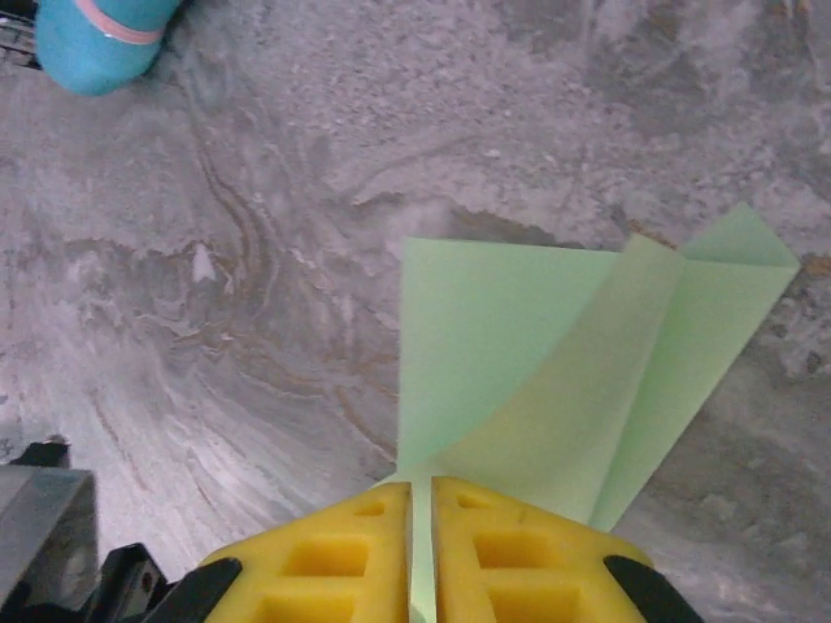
**Question:** Checking alignment with the teal tube at pixel <98, 46>: does the arm go left or right?
**Answer:** For the teal tube at pixel <98, 46>, it's left.

**Question:** fingertips to the teal tube at pixel <98, 46>, forward component along the tool axis only? Use inches. A rough figure will do.
**Answer:** 7 inches more.

